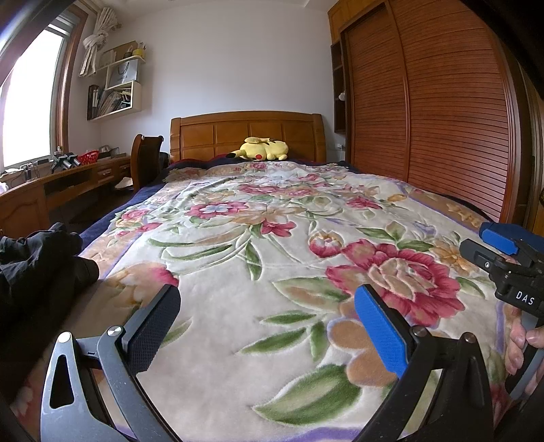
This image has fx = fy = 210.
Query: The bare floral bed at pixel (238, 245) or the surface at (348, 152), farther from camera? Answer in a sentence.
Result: Ranking the bare floral bed at pixel (238, 245) and the surface at (348, 152) by depth, the farther comes out as the surface at (348, 152).
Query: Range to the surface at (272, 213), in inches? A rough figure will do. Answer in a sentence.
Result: Seen from the camera, the surface at (272, 213) lies at a depth of 25 in.
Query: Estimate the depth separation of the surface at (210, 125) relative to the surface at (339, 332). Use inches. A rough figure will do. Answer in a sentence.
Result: Relative to the surface at (339, 332), the surface at (210, 125) is further back by 55 in.
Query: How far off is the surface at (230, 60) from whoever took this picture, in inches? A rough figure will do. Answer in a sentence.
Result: The surface at (230, 60) appears at a camera distance of 58 in.
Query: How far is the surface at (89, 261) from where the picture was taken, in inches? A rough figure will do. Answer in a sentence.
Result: The camera is separated from the surface at (89, 261) by 11 in.
